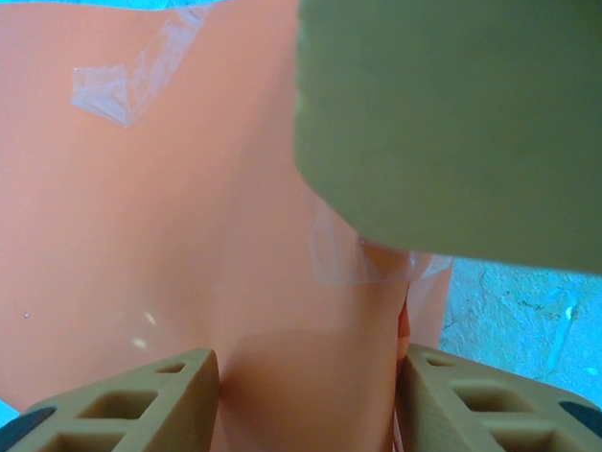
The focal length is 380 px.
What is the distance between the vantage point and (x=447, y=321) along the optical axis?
13.8 cm

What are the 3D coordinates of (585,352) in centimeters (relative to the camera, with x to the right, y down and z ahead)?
(9.1, 4.1, 11.9)

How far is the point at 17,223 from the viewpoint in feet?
0.442

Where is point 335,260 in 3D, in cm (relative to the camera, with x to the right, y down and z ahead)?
(0.8, 0.8, 8.6)

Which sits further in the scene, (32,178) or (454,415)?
(32,178)

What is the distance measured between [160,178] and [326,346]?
7.0cm

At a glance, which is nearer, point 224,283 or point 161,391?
point 161,391

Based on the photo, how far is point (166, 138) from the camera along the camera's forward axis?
0.114m

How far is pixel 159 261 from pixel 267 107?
0.054m

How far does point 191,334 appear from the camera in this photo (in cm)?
10.1

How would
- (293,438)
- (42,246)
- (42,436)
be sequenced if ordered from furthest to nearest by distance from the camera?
(42,246), (293,438), (42,436)

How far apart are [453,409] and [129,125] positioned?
118mm

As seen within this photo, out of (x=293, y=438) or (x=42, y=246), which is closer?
(x=293, y=438)

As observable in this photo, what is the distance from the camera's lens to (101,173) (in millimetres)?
122

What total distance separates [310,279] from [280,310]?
0.010 metres

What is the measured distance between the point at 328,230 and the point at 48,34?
0.435 ft

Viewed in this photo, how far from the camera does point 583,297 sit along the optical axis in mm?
122

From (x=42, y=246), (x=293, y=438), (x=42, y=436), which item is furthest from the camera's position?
(x=42, y=246)

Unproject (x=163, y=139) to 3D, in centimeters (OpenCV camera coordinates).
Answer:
(-4.2, -2.7, 11.4)

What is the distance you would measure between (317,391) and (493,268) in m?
0.087

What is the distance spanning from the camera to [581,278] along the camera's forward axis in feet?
0.404

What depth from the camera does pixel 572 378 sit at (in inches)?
4.70

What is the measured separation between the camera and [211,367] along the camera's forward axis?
0.088m
